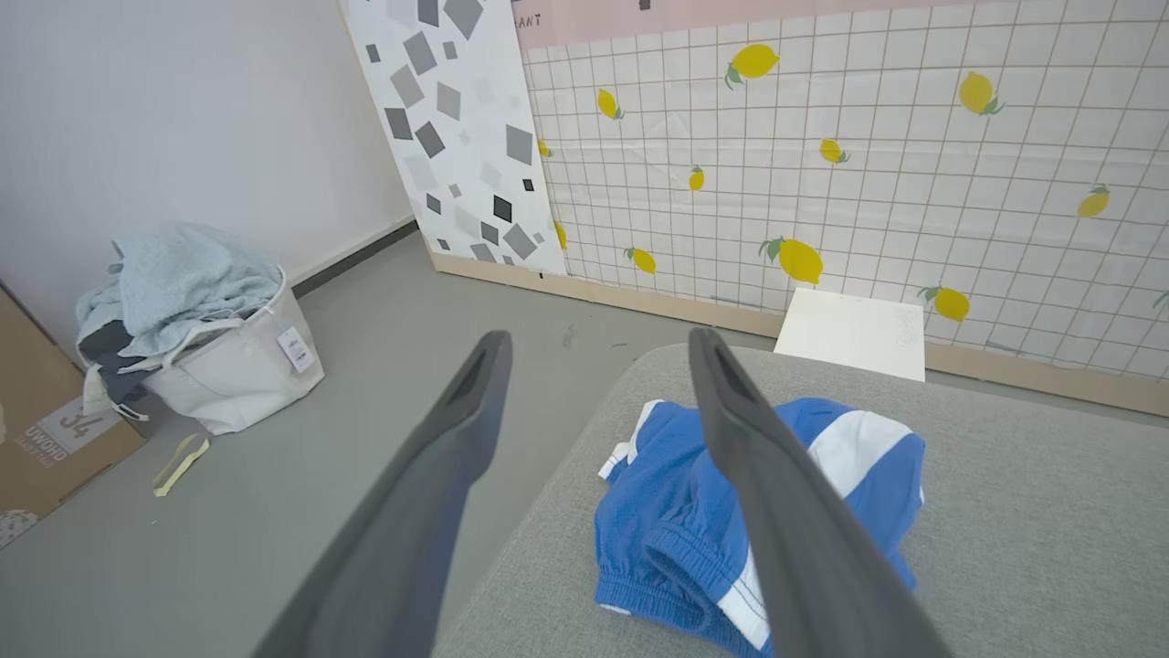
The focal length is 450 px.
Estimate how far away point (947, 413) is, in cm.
35.9
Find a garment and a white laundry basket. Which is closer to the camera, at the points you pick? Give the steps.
Garment: pixel (675, 540), depth ~ 24.1 cm
White laundry basket: pixel (229, 366), depth ~ 99.7 cm
Comparison: 24.1 < 99.7
Answer: garment
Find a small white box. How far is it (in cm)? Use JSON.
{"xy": [855, 334], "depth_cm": 77.4}
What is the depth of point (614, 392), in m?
0.470
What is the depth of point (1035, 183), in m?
0.629
